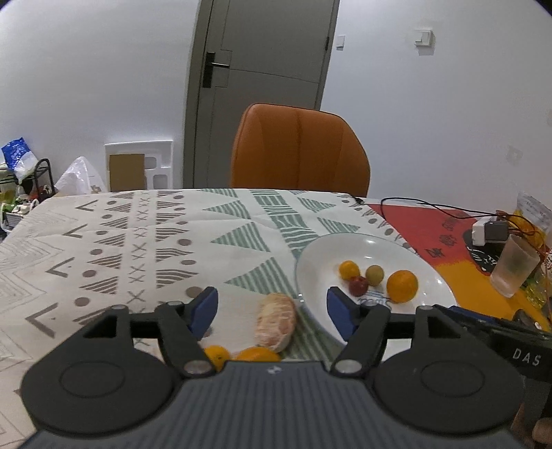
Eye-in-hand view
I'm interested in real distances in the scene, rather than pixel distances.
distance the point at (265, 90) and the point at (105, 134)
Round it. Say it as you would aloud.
one hundred seven centimetres
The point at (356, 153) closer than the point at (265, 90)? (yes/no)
yes
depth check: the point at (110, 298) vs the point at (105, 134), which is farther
the point at (105, 134)
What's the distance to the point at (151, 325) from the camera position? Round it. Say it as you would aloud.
eight centimetres
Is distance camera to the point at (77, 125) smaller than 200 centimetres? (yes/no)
yes
